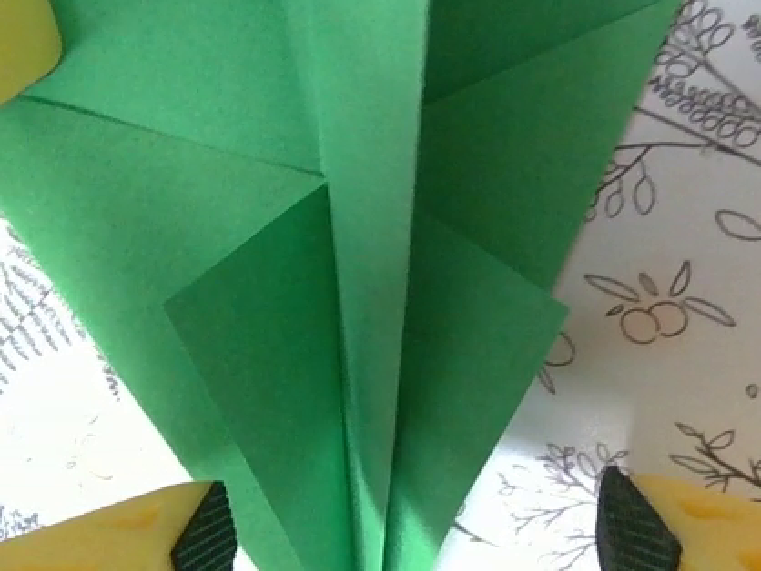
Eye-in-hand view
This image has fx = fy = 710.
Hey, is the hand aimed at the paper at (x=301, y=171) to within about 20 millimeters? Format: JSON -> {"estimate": false}
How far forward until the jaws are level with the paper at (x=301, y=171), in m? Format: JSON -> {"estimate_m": 0.04}
